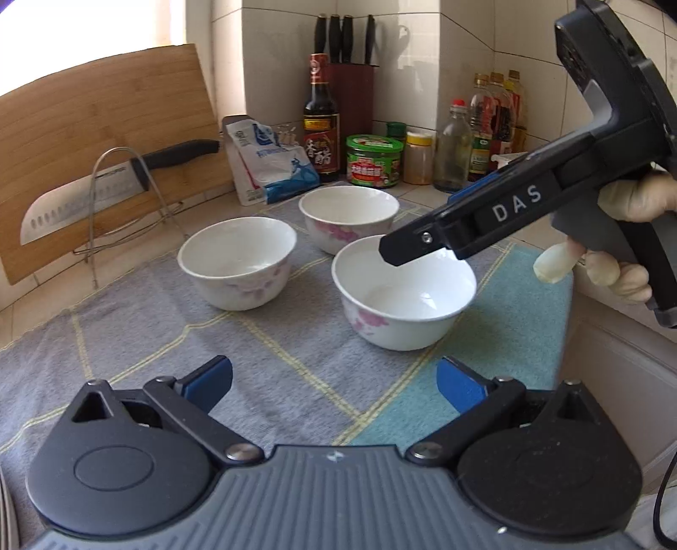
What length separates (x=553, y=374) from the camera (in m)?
0.209

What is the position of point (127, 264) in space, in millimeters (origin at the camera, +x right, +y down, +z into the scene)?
(-267, -26, 343)

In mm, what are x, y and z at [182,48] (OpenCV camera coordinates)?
(-234, -362, 338)

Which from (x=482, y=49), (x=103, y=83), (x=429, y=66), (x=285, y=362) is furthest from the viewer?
(x=482, y=49)

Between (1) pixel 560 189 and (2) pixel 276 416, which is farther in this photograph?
(2) pixel 276 416

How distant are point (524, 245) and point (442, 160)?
23.1 cm

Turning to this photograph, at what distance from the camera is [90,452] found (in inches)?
1.80

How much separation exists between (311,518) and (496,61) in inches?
41.62

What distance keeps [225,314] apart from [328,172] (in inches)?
14.81

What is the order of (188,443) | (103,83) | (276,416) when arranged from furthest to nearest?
1. (103,83)
2. (276,416)
3. (188,443)

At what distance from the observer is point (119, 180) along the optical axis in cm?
30.8

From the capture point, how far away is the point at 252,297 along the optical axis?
0.254m

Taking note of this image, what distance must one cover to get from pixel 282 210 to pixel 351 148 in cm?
17.6

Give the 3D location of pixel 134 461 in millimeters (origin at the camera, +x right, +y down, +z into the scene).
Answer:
(-41, 37, 48)

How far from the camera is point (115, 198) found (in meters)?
0.309

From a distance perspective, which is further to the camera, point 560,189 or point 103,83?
point 103,83

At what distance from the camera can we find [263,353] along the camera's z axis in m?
0.236

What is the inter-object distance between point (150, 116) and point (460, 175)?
1.698ft

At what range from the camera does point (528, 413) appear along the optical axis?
7.7cm

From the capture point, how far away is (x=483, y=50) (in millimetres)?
591

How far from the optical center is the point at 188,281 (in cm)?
31.4

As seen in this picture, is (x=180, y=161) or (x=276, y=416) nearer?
(x=276, y=416)

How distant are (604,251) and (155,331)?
338mm
